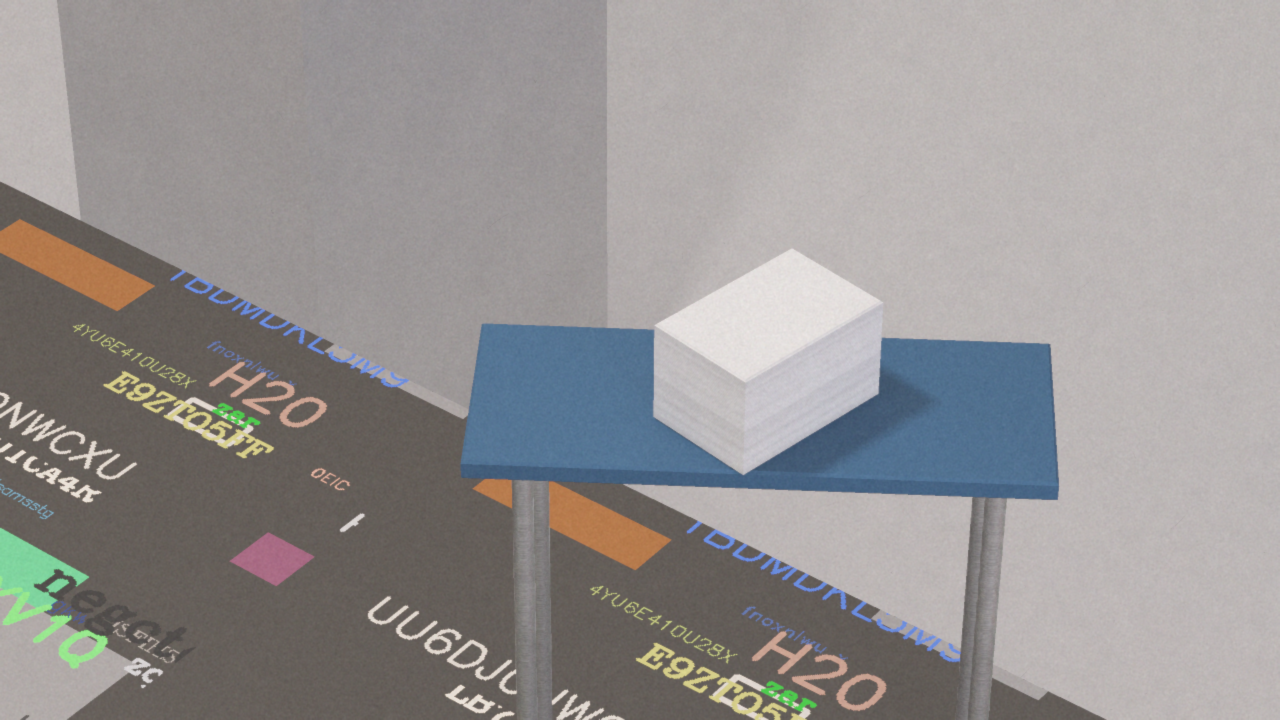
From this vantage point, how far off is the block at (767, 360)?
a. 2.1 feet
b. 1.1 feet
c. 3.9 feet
c
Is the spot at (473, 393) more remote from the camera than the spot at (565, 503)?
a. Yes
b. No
b
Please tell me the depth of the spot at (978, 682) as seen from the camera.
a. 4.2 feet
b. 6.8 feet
a
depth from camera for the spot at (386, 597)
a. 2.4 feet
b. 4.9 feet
b
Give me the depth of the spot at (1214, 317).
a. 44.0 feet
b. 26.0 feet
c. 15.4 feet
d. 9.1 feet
d
